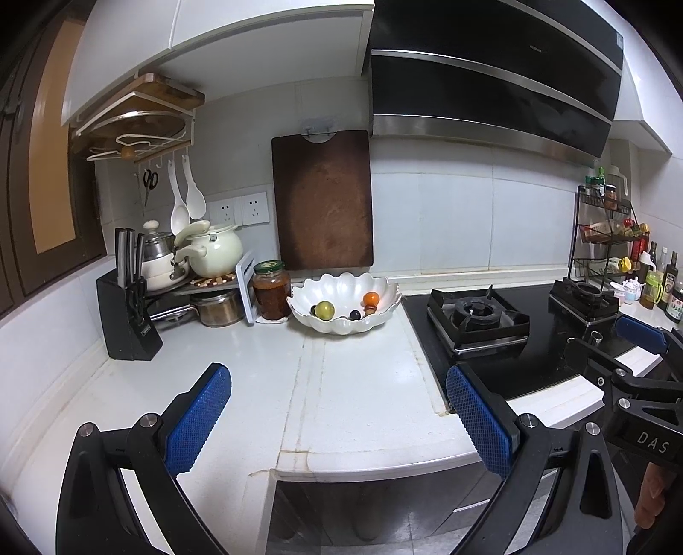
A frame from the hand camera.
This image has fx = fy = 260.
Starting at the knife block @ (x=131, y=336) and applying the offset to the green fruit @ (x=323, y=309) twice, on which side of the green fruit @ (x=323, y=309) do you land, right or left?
right
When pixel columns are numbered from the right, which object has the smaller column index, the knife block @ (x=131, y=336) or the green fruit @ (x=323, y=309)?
the green fruit
